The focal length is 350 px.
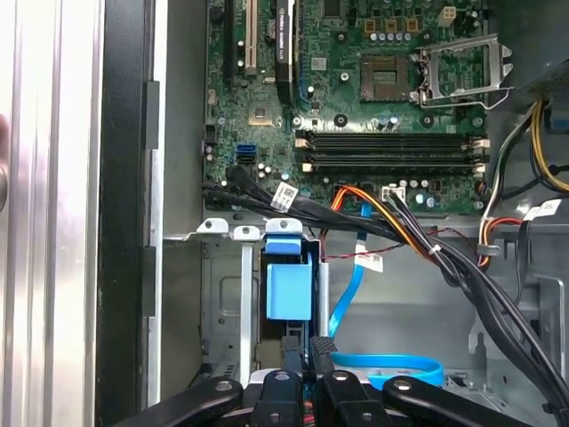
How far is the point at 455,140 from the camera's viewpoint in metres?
0.297

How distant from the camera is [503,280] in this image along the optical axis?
0.252 metres

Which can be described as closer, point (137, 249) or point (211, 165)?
point (137, 249)

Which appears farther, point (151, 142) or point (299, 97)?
point (299, 97)

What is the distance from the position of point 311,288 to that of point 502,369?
0.216 meters

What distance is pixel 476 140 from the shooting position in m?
0.288

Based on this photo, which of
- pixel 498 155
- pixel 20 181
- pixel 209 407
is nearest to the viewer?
pixel 209 407

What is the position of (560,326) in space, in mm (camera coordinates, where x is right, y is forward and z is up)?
(167, 209, -66)

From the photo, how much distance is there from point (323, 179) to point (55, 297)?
10.97 inches

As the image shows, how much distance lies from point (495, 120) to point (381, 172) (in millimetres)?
120

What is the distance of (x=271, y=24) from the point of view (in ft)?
1.008

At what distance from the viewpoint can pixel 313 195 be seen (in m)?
0.307

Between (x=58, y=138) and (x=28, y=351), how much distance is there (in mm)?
208

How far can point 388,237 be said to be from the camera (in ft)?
0.839

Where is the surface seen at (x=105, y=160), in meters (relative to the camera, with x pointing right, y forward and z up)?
(-0.078, 0.155, 0.025)

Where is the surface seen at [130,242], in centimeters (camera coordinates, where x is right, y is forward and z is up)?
(-6.7, 15.4, -1.1)

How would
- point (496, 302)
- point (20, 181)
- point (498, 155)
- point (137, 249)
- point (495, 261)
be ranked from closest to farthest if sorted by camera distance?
1. point (137, 249)
2. point (496, 302)
3. point (495, 261)
4. point (498, 155)
5. point (20, 181)

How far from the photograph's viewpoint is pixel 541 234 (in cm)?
22.9

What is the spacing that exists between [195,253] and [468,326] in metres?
0.252

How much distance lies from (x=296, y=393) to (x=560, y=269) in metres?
0.203

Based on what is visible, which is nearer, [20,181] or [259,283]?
[259,283]

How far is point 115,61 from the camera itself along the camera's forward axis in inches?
6.14

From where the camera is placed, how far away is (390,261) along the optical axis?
32.3cm
